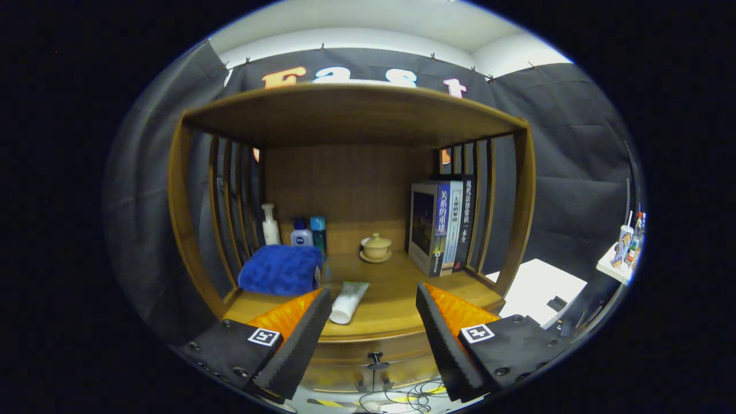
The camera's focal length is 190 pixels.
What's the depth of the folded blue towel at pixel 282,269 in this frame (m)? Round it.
Around 0.35 m.

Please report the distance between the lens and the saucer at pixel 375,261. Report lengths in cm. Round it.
Its depth is about 49 cm.

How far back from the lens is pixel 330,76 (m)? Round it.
Close to 0.65 m.

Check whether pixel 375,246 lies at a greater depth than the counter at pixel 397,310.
Yes.

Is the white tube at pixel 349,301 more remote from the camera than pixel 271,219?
No.

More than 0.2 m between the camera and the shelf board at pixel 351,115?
Yes.

